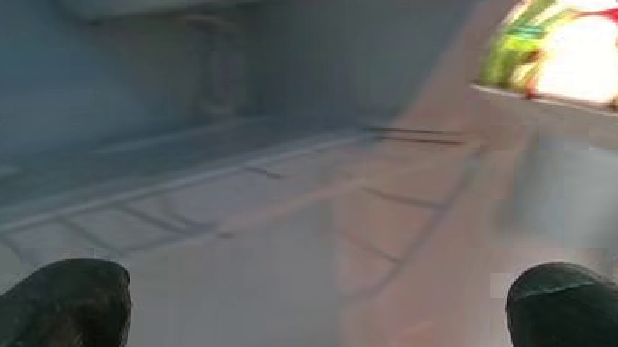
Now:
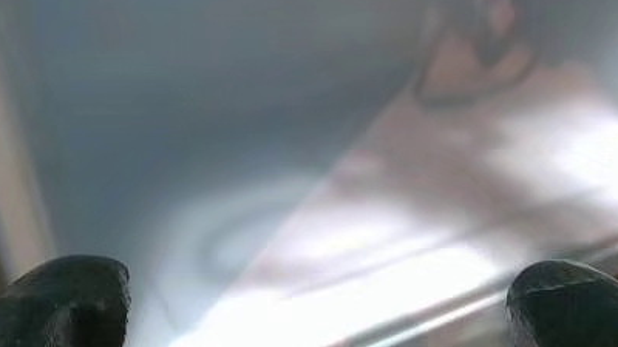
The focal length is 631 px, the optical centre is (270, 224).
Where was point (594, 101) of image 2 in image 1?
out of view
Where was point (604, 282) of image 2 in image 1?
on the gripper
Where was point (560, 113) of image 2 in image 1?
out of view
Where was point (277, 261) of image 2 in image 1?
out of view
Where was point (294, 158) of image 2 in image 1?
out of view
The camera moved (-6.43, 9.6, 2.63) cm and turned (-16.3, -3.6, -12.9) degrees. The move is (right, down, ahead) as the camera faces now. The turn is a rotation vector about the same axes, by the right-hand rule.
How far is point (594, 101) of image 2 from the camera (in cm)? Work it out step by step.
Match in image 1: out of view, so can't triangulate
Depth by eye ≈ 38.0 cm
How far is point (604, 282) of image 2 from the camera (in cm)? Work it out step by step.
Match in image 1: it moves with the camera, so can't triangulate
Depth by eye ≈ 8.8 cm
